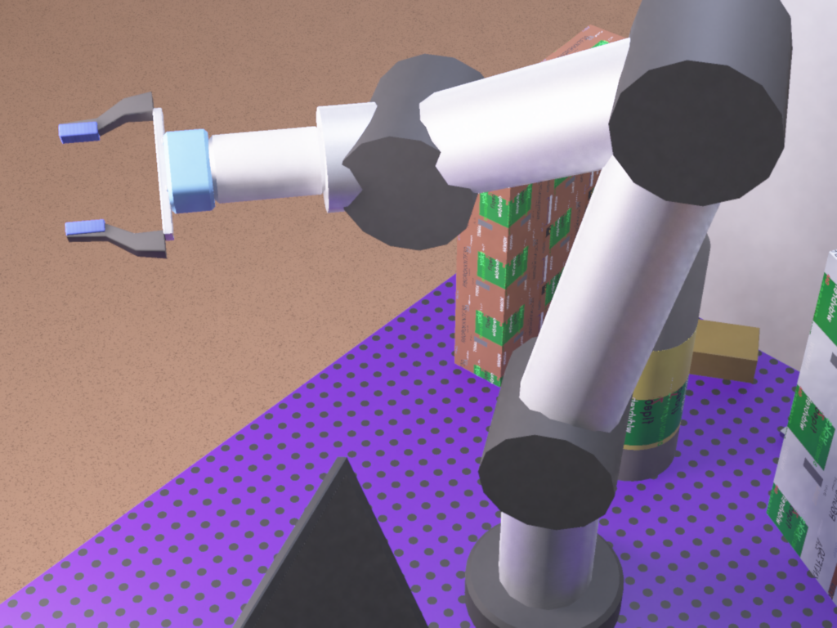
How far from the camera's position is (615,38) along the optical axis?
4.270ft

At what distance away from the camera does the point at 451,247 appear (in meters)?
2.691

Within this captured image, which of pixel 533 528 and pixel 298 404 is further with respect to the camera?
pixel 298 404

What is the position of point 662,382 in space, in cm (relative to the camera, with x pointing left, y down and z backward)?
(-19.8, 5.5, -120.2)

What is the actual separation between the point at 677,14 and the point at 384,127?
0.774 feet

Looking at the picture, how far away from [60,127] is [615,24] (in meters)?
2.414

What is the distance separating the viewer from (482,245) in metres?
1.270

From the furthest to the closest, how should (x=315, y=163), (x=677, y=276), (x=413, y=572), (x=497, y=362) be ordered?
1. (x=497, y=362)
2. (x=413, y=572)
3. (x=315, y=163)
4. (x=677, y=276)

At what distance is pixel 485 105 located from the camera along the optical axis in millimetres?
933

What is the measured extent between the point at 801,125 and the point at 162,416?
45.63 inches

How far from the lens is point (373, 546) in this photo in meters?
1.051

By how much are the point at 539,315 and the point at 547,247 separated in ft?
0.259

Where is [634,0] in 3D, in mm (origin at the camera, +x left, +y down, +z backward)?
(-489, -709, -3343)

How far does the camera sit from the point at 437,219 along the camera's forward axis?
100.5 cm

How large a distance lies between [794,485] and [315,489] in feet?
1.313

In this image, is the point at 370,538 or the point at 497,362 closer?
the point at 370,538

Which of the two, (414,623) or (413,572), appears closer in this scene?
(414,623)

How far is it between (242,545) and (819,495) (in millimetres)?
469

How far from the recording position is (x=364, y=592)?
103.9cm

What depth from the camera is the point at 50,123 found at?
2.984m

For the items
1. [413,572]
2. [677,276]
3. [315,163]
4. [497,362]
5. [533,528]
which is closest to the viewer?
[677,276]

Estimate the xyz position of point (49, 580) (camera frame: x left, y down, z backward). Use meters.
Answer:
(0.300, 0.217, -1.199)

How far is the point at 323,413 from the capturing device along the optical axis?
1340mm
